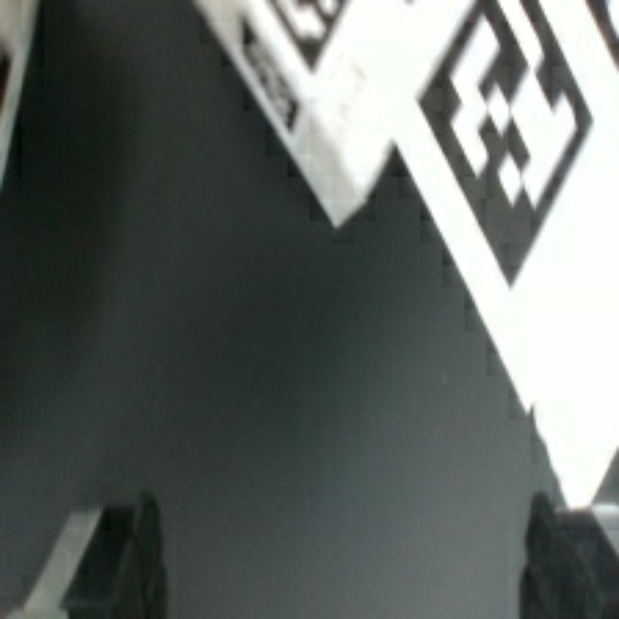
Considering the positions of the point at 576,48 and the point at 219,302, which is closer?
the point at 219,302

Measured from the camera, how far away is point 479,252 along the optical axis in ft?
0.481

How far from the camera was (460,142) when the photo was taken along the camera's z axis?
146mm

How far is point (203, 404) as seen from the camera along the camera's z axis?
0.425ft

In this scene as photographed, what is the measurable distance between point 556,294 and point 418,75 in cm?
7.6

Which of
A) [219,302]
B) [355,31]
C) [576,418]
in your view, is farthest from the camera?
[576,418]

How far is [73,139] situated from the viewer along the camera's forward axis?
0.125 metres

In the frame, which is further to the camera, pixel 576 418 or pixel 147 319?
pixel 576 418

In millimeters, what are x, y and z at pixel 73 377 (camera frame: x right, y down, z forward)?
(-68, 12, 123)

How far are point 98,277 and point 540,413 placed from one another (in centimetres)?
14.3

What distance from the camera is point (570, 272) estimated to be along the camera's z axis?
152mm

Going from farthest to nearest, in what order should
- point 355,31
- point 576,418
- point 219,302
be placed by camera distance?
1. point 576,418
2. point 219,302
3. point 355,31

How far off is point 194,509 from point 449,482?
3.17 inches

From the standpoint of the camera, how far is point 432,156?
0.473ft

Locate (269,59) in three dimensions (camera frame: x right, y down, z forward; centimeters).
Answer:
(-1.1, -3.5, 11.2)

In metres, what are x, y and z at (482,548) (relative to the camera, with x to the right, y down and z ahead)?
(0.056, 0.045, 0.145)

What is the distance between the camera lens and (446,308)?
5.67 inches

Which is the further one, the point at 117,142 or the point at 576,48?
the point at 576,48

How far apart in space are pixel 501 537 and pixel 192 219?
0.116 m

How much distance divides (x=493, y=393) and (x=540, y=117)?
0.056 meters

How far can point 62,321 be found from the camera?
12.3cm

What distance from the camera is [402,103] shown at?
0.111 m

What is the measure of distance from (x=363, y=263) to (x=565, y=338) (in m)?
0.073
